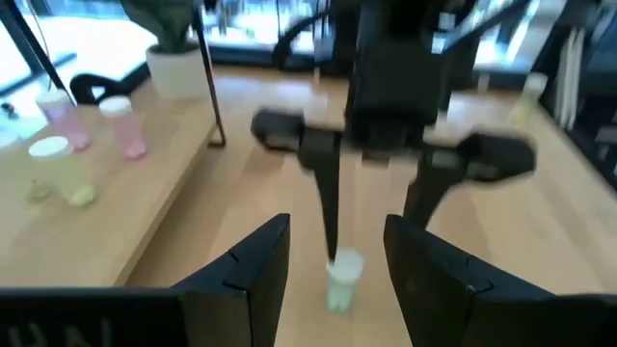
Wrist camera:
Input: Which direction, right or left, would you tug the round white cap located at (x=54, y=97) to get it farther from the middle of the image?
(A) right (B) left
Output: B
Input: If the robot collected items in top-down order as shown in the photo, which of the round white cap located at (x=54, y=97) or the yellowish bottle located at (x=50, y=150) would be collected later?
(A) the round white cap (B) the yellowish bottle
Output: B
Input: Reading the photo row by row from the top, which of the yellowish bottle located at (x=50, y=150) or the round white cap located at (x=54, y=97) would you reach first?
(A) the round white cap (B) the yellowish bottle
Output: A
